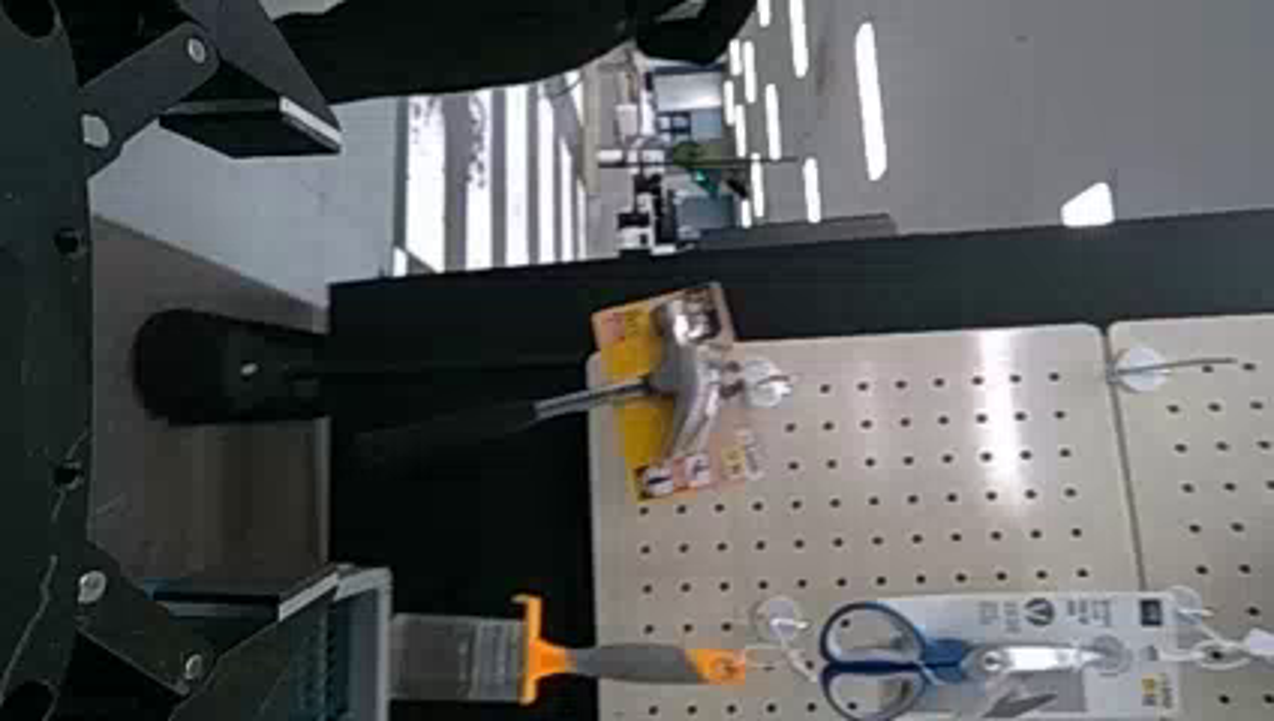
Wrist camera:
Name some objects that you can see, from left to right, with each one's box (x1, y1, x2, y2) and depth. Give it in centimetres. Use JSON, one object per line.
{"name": "white pegboard", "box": [589, 327, 1136, 718], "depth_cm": 48.8}
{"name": "metal pegboard hook", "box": [721, 357, 796, 409], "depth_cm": 50.4}
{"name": "metal pegboard hook", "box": [745, 595, 817, 682], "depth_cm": 47.8}
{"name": "blue scissors", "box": [820, 601, 1103, 721], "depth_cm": 38.7}
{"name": "metal pegboard hook", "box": [1109, 345, 1238, 394], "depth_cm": 48.5}
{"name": "white pegboard", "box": [1112, 315, 1274, 718], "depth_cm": 47.8}

